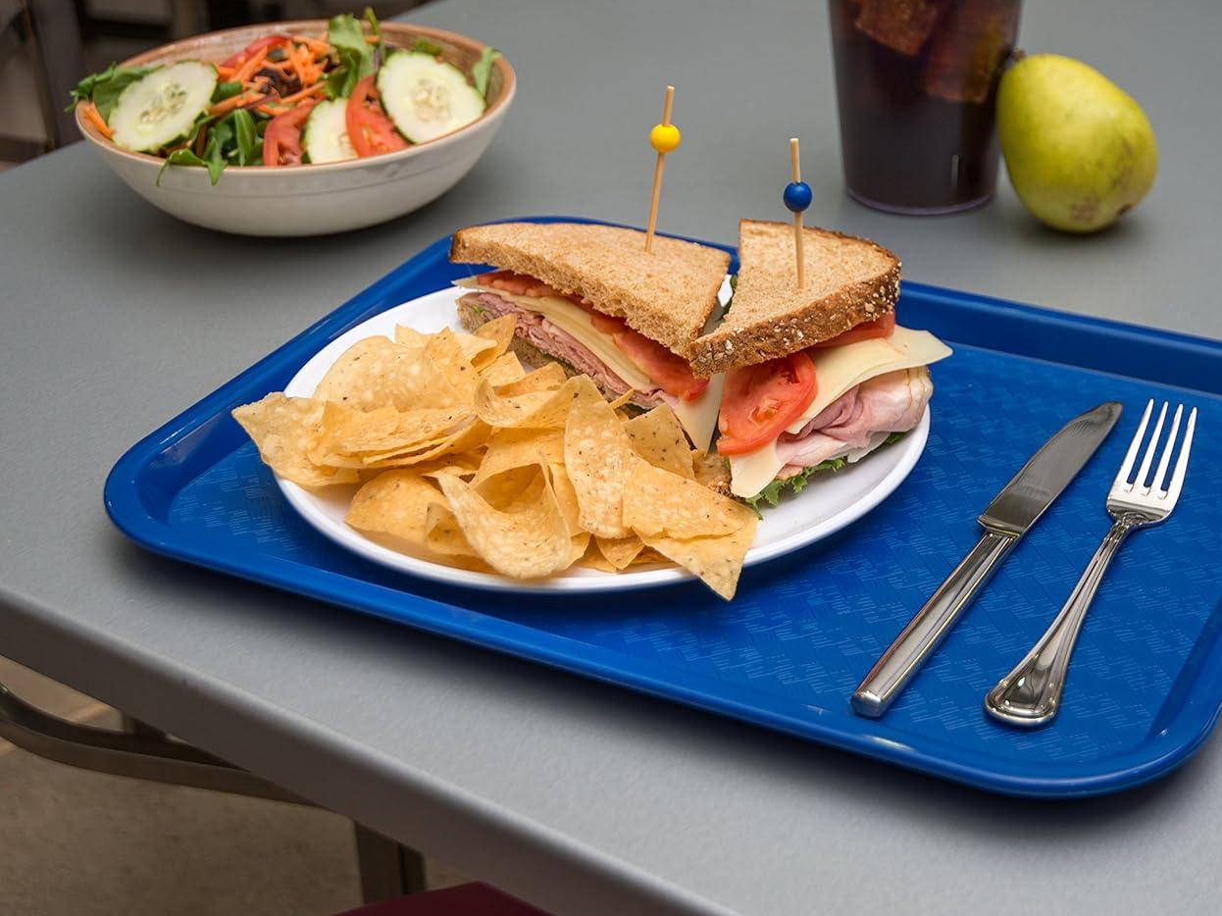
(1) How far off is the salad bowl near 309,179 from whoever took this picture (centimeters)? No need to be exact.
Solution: Roughly 100 cm from the viewpoint.
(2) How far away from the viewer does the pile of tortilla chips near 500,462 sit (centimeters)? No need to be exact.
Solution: The depth is 81 cm.
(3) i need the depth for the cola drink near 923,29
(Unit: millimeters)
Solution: That's 1044 mm.
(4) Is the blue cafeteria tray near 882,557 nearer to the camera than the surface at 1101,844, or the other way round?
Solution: That's the surface at 1101,844.
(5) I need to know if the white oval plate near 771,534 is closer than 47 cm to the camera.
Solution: no
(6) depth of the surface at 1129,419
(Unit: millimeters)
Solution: Somewhere near 914 mm.
